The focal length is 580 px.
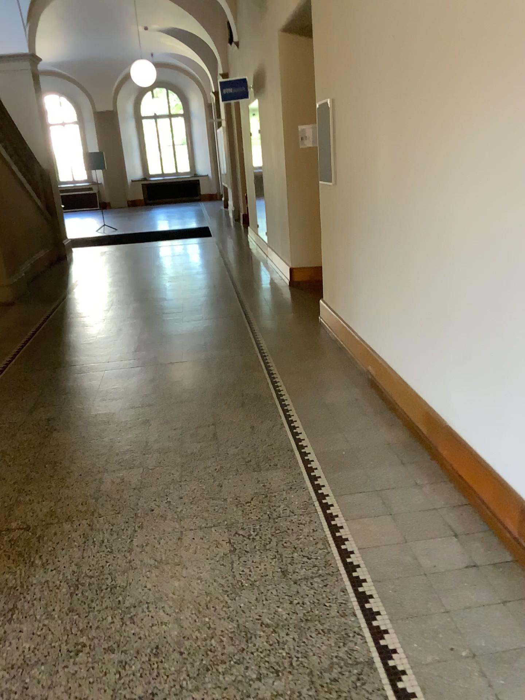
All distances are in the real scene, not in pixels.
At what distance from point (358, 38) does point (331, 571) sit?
115 inches

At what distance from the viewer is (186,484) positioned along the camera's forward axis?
2.87 m

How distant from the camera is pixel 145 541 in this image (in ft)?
8.04

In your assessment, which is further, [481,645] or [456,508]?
[456,508]

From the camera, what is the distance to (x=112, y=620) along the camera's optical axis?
6.70 feet

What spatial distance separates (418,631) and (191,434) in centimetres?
179

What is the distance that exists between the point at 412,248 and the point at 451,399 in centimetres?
82

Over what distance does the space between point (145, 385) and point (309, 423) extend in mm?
1345

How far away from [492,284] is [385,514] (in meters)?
1.06

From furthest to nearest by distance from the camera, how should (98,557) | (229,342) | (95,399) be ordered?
(229,342) > (95,399) > (98,557)

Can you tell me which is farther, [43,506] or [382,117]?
[382,117]

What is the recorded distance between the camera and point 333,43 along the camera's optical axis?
3.98 metres

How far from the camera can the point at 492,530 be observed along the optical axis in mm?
2318

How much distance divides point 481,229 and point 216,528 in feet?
5.39

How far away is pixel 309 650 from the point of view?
1838 mm

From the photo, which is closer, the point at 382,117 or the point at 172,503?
the point at 172,503

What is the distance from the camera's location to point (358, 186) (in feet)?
12.7

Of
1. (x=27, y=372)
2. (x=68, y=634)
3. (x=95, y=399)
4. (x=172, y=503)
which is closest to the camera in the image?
(x=68, y=634)

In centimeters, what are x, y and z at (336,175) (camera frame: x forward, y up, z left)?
(438, 126, -56)

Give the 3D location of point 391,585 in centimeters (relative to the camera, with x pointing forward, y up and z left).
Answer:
(210, -88, -47)

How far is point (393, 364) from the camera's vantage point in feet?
11.5

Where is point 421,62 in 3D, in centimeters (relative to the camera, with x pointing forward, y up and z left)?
(262, 126, -72)

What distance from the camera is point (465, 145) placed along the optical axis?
7.60ft
